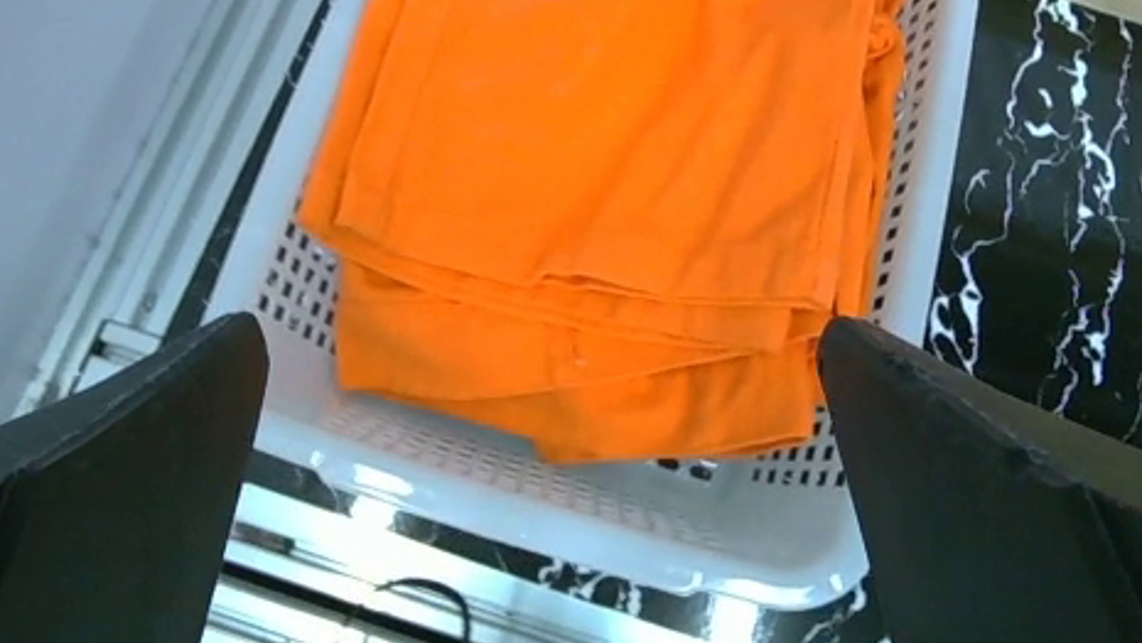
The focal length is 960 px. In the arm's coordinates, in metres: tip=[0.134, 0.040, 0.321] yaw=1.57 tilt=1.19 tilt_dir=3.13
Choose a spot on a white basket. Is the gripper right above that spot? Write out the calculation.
White basket: at (765, 531)
Spot straight below the gripper: (525, 456)
Offset right in the picture: about 0.097 m
Offset up in the picture: about -0.030 m
Picture right, in the arm's axes = (cos(yaw), sin(yaw)) = (cos(1.57), sin(1.57)) = (0.001, 1.000)
Picture up, in the arm's axes = (-sin(yaw), cos(yaw)) = (-1.000, 0.001)
Move = offset right * picture right + offset up * picture up = 0.097 * (0.001, 1.000) + (-0.030) * (-1.000, 0.001) = (0.030, 0.097) m
Goal = tip + move = (0.134, 0.040) + (0.030, 0.097) = (0.164, 0.137) m
Length of the move = sqrt(0.030^2 + 0.097^2) = 0.102 m
Lined up (within 0.02 m)? 0.102 >= 0.02, so no
